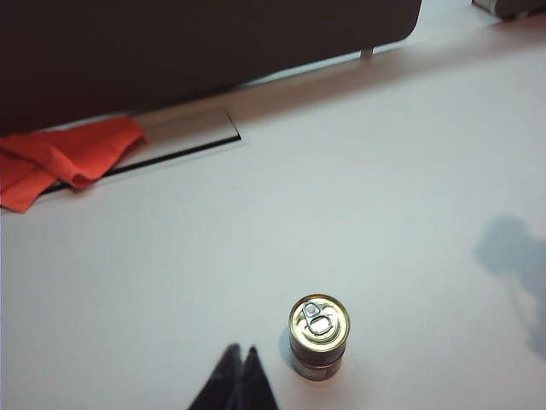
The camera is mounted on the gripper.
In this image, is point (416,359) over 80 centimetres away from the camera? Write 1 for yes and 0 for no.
0
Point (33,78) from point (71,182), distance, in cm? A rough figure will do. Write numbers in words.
seventeen centimetres
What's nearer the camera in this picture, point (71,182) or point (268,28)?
point (71,182)
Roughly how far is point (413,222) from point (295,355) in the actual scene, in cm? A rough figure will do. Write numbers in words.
twenty-five centimetres
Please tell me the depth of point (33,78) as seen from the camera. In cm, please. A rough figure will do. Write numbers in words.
fifty-seven centimetres
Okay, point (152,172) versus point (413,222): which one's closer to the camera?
point (413,222)
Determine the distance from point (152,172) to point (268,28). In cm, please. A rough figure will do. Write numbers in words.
thirty-one centimetres
